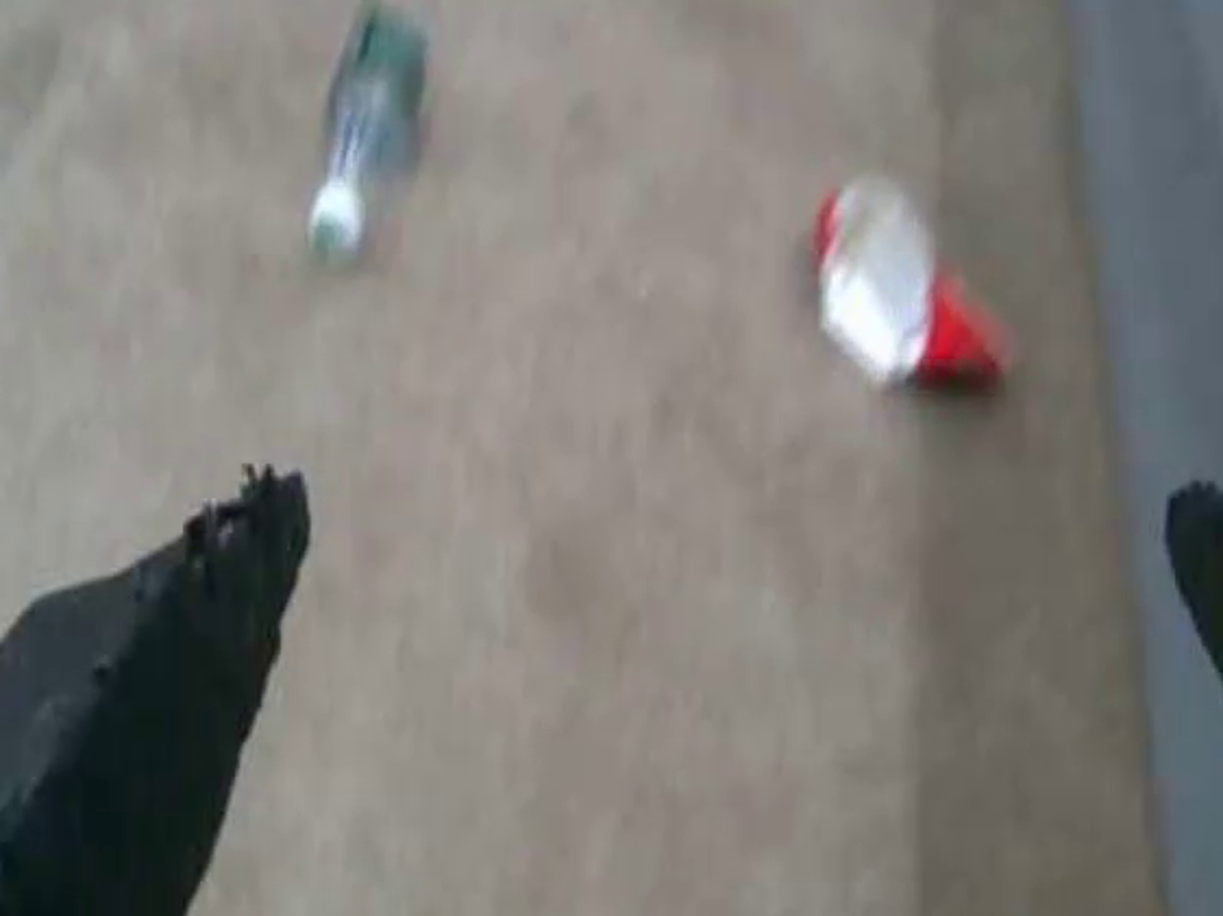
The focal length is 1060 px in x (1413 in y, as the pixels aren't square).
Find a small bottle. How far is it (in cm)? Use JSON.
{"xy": [373, 98], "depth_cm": 73.5}
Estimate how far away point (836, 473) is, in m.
0.687
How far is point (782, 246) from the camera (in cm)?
80.1
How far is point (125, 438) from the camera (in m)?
0.608
